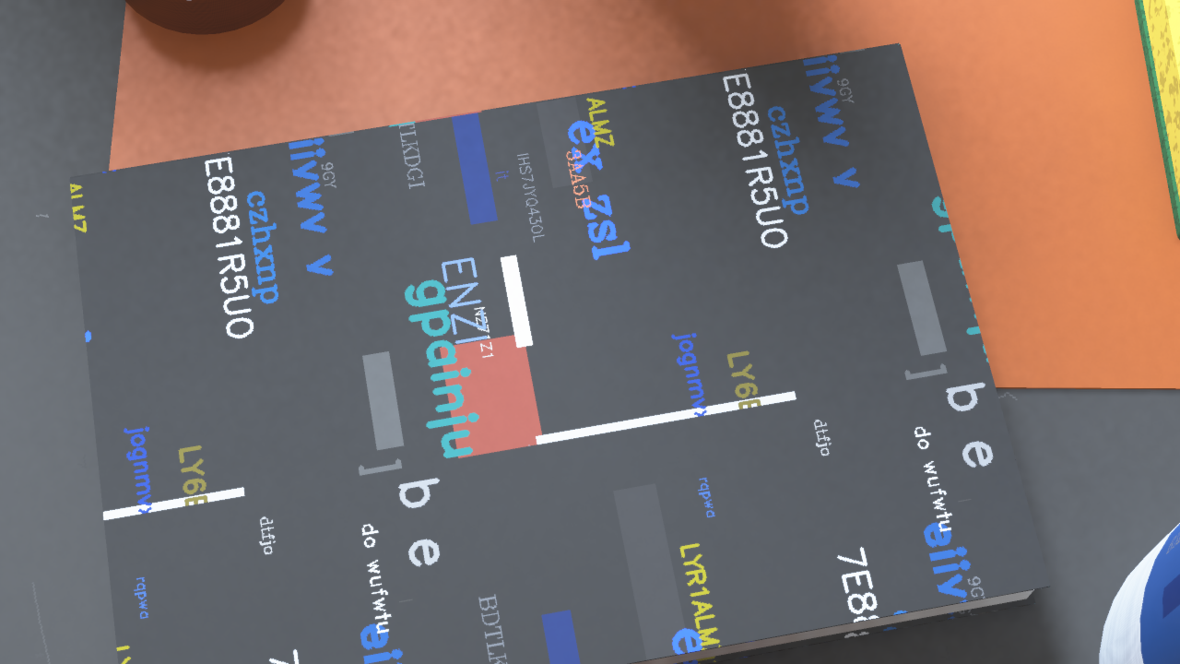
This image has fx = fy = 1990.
range the book located at (550, 384) to the spot at (950, 299) (cm)	10.8
the book located at (550, 384) depth (cm)	51.7
the spot at (323, 336) to the spot at (341, 500) dist (cm)	4.5
